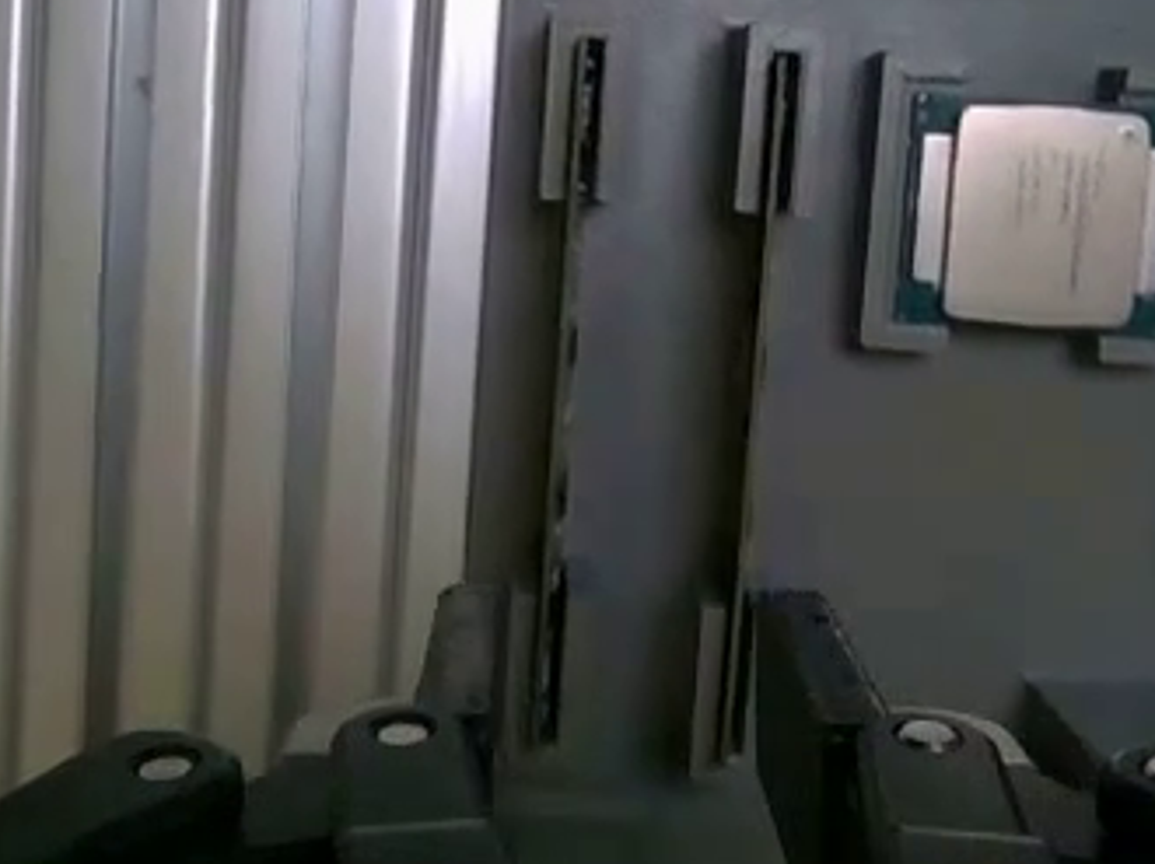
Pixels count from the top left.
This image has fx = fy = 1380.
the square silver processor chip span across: 39 mm
